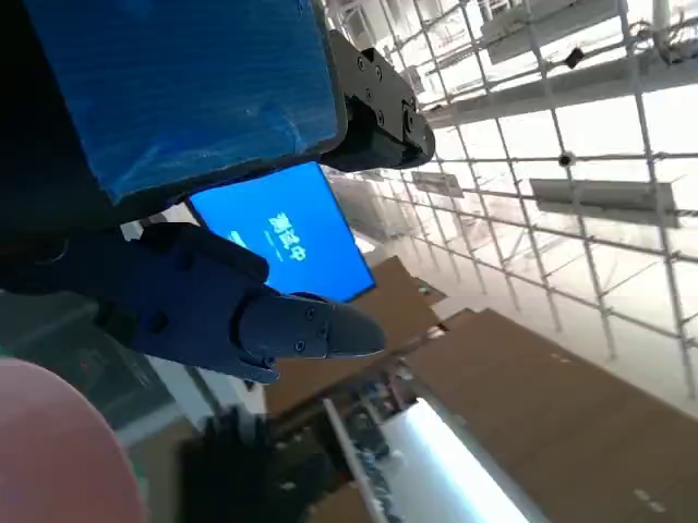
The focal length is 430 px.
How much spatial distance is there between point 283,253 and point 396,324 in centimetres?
272.9

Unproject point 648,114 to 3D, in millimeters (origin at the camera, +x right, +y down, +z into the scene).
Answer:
(1722, -856, 2425)

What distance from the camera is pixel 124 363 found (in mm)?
1199

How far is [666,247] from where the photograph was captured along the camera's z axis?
8.890 feet

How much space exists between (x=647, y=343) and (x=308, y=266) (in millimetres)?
2946

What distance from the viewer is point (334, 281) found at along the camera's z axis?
53.48 inches

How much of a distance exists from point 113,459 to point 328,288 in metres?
1.026

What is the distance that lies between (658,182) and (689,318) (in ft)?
3.092

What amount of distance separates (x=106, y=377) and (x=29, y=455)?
1003mm

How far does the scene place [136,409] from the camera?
119.8 cm

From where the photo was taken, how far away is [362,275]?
1.394 meters

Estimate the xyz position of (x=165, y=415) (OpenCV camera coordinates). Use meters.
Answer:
(-0.523, 0.435, 1.218)

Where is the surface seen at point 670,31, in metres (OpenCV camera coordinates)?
(1.577, -1.142, 2.077)

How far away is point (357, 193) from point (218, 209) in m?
4.919

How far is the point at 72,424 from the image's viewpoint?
1.054 feet

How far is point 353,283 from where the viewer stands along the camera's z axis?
1.385 meters

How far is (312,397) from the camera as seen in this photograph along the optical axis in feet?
11.219

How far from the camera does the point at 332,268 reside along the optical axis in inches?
53.15
